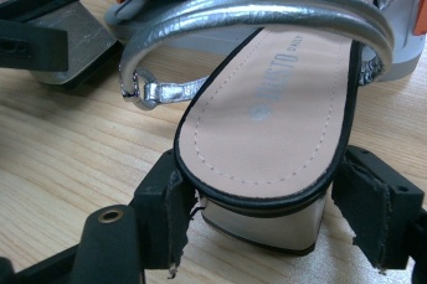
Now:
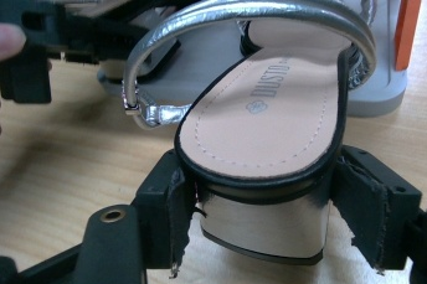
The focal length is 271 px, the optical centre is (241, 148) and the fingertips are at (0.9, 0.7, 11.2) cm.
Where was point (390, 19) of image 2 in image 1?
out of view
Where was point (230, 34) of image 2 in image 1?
out of view
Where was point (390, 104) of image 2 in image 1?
[401, 70]
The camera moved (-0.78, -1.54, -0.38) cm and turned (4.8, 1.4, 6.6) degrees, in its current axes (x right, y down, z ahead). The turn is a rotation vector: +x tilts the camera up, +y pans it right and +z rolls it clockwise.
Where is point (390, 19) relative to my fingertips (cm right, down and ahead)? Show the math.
In image 1: out of view, so can't triangulate
Depth ≈ 20.5 cm
Right of the camera ≈ 11.4 cm
Down from the camera ≈ -9.9 cm
From the fingertips = (right, down, depth) − fingertips = (11.4, -9.9, 20.5) − (0.9, 0.7, 11.2) = (10.5, -10.6, 9.3) cm
Between the fingers? no
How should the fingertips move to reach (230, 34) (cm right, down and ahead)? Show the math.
In image 1: out of view, so can't triangulate
Depth ≈ 24.1 cm
Right of the camera = (x − centre x) × depth ÷ focal length = (230 − 241) × 24.1 ÷ 271 = -1.0 cm
Down from the camera = (y − centre y) × depth ÷ focal length = (34 − 148) × 24.1 ÷ 271 = -10.1 cm
From the fingertips = (right, down, depth) − fingertips = (-1.0, -10.1, 24.1) − (0.9, 0.7, 11.2) = (-1.9, -10.8, 12.9) cm
Between the fingers? no
